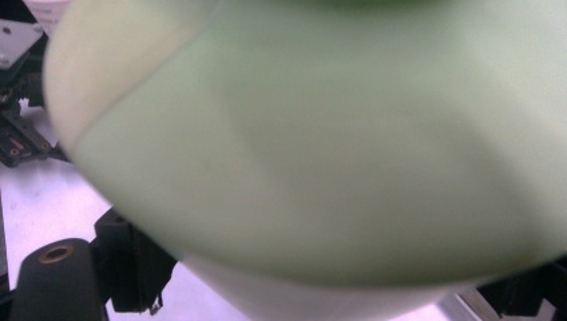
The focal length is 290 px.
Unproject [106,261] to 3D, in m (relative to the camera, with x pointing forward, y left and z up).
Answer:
(0.066, 0.040, -0.023)

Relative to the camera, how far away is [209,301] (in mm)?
232

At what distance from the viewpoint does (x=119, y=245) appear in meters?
0.07

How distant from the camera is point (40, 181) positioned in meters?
0.30

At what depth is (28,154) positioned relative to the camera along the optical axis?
265 millimetres

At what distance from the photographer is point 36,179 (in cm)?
30.1

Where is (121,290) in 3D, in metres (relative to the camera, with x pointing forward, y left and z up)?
(0.067, 0.038, -0.031)

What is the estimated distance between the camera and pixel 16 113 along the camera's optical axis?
272mm

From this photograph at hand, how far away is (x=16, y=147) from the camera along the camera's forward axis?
26.2 centimetres

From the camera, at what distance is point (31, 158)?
0.27 m

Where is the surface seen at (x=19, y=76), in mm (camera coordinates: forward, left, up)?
(283, 258, 82)

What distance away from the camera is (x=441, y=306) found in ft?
0.74
